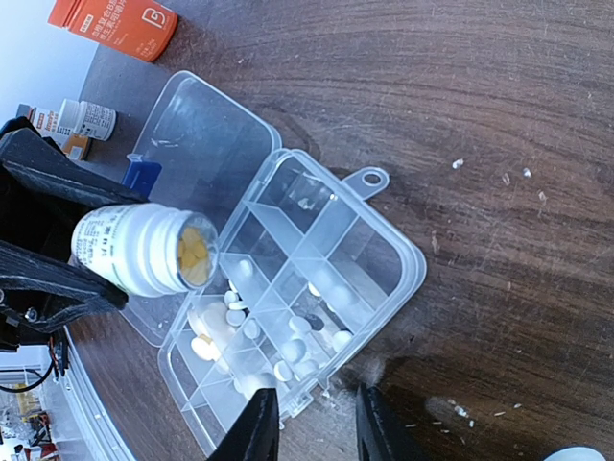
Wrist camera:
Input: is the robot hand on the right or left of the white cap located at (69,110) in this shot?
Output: Right
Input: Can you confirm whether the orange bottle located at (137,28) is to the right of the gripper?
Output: No
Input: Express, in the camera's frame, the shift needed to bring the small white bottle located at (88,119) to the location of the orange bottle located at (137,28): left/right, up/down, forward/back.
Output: Right by 8 centimeters / up by 5 centimeters / back by 5 centimeters
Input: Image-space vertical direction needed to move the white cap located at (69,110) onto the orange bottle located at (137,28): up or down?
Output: Up
